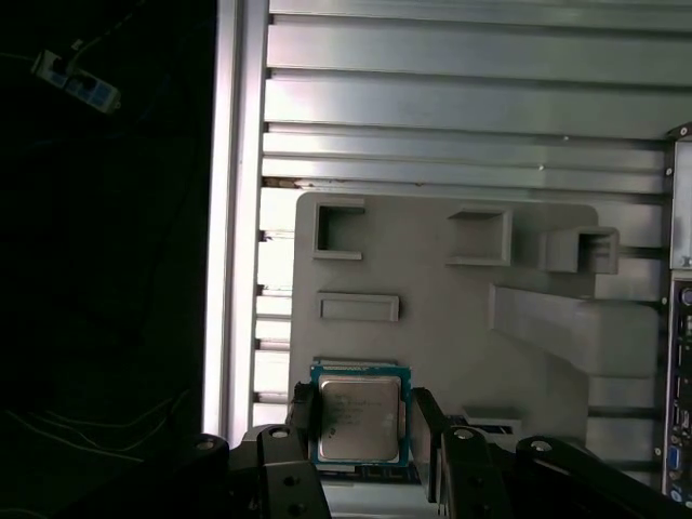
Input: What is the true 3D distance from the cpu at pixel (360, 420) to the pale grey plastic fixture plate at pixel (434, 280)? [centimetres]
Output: Somewhere around 16.9 cm.
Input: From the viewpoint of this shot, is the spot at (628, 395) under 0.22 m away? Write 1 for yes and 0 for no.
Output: 0
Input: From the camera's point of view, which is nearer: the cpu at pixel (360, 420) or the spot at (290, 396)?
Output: Going with the cpu at pixel (360, 420).
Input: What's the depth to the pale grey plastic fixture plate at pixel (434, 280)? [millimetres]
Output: About 307 mm.
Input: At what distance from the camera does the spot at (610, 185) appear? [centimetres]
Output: Looks like 31.2 cm.
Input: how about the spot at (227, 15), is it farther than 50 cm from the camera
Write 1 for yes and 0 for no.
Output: 0
